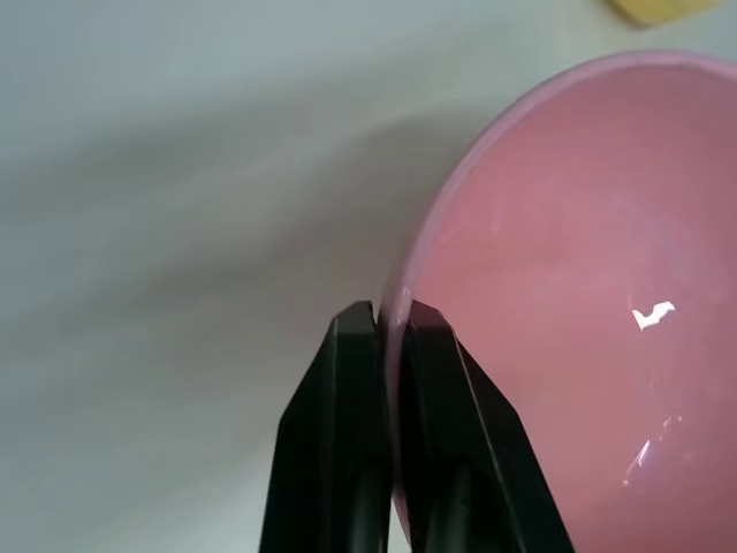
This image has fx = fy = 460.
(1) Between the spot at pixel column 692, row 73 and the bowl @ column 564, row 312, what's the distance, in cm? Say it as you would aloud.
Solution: seven centimetres
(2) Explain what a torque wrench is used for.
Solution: A torque wrench is used to tighten bolts or nuts to a specific torque.
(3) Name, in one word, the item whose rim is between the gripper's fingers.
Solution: Bowl
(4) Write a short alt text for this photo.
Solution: A dark two-fingered gripper holds the rim of a shiny pink bowl above a pale surface.
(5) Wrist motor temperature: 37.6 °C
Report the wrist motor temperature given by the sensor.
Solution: 37.6 °C
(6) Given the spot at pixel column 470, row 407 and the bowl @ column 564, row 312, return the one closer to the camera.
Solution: the spot at pixel column 470, row 407
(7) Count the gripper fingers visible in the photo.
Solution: Two fingers
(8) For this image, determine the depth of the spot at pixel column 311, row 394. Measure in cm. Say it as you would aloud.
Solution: seven centimetres
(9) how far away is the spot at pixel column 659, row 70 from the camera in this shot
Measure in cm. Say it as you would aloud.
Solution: nine centimetres
